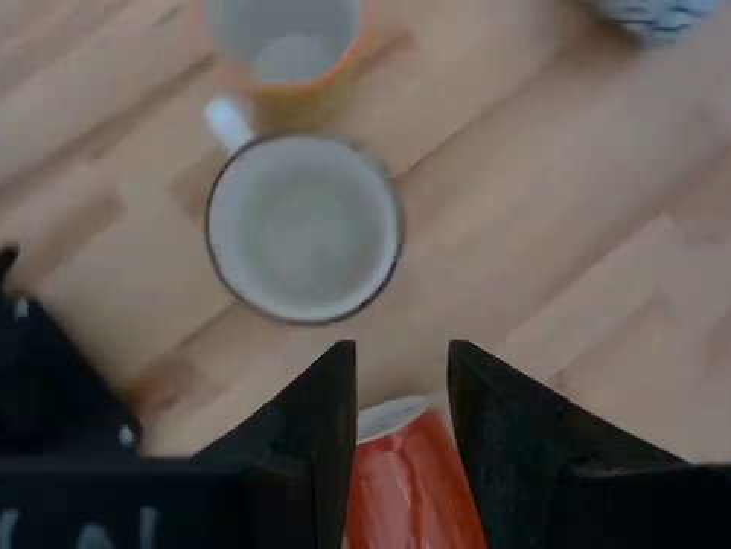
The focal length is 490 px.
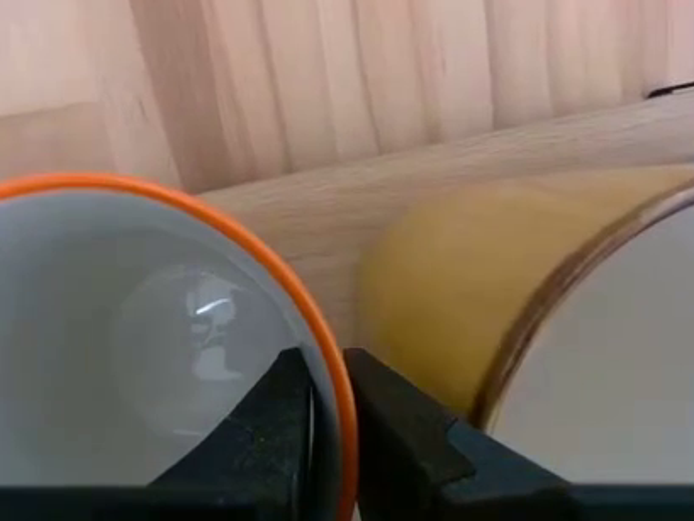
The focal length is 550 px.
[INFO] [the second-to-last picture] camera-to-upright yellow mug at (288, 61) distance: 34.2 centimetres
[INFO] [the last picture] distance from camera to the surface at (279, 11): 22.0 centimetres
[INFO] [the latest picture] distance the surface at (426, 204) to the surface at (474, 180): 2.1 centimetres
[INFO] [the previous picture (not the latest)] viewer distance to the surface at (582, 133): 36.2 centimetres
